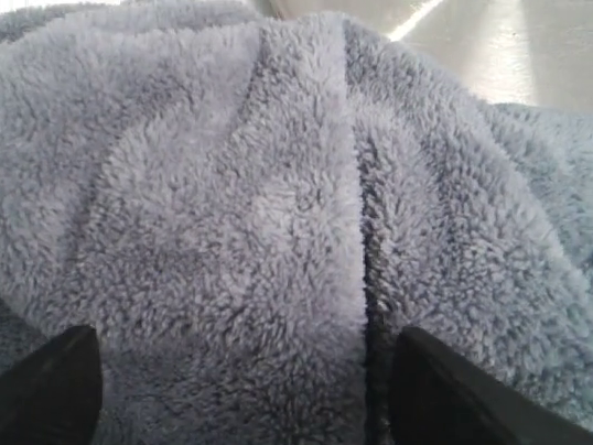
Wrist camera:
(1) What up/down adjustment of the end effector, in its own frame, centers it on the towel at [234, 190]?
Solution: It's 4.0 centimeters up in the gripper's frame.
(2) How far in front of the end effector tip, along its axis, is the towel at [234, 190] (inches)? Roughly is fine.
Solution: 1 inch.
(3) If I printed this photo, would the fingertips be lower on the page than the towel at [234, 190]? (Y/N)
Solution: Y.
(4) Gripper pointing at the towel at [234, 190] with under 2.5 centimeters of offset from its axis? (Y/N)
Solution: N.
